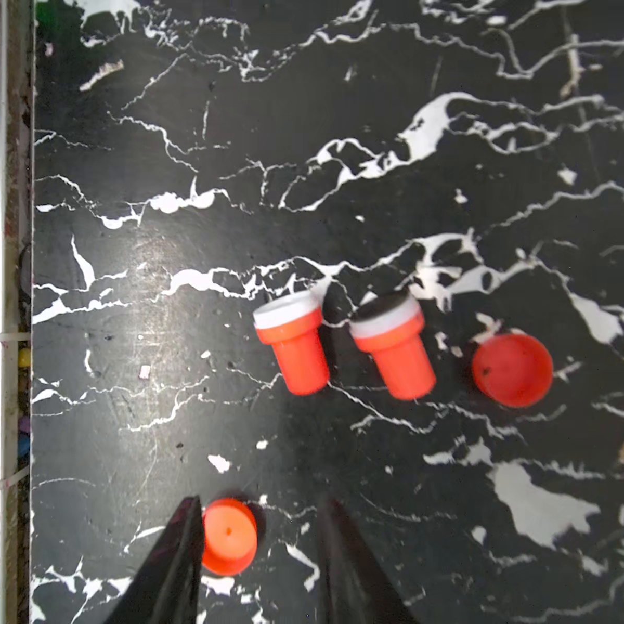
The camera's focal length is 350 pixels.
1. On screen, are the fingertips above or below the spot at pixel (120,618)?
Above.
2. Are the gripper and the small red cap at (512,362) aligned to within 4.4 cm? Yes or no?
No.
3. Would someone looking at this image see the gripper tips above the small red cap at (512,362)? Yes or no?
No.
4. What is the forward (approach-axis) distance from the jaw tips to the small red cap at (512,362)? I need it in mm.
Roughly 54 mm.
